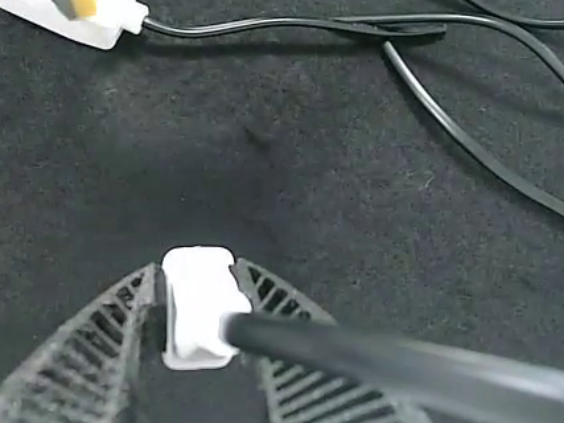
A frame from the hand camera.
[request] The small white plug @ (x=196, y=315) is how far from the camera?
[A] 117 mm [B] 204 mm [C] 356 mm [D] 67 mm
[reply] [A] 117 mm
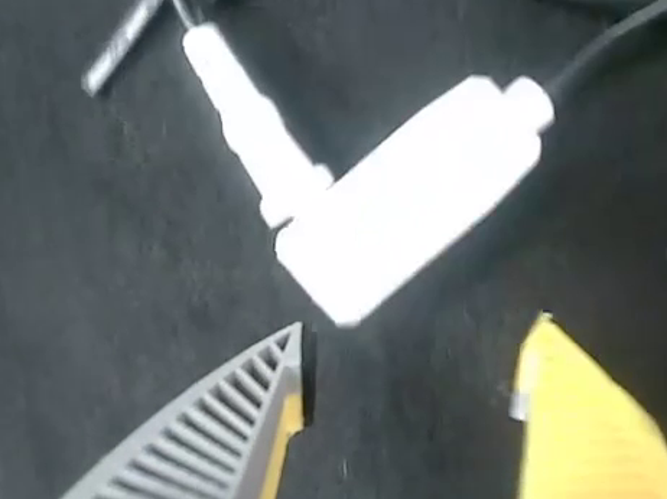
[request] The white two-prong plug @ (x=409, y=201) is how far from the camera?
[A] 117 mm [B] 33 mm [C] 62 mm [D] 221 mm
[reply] [A] 117 mm
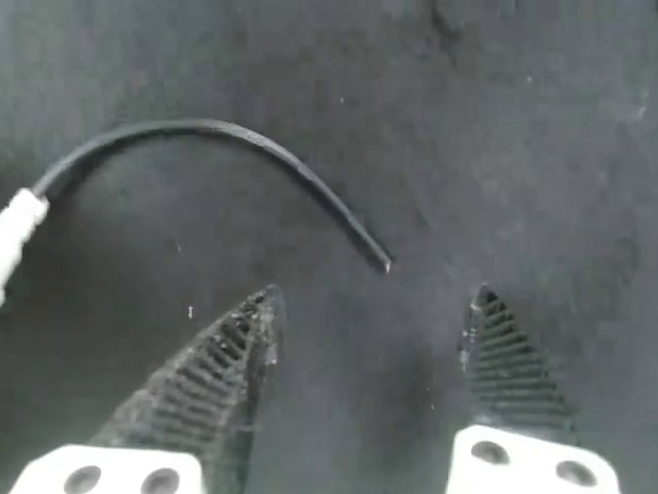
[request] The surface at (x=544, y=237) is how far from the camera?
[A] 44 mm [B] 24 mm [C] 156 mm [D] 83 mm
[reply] [C] 156 mm
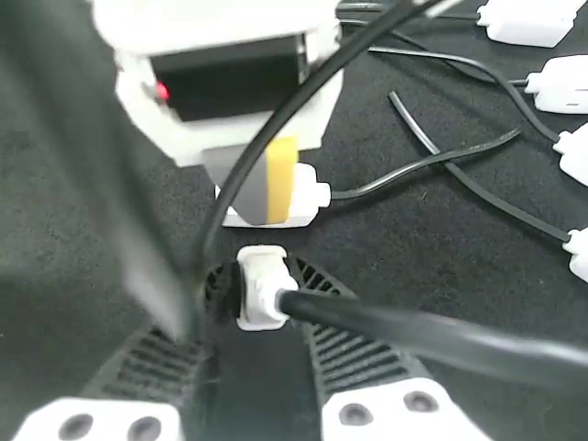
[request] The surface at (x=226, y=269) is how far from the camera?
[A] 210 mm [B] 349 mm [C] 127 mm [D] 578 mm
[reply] [C] 127 mm
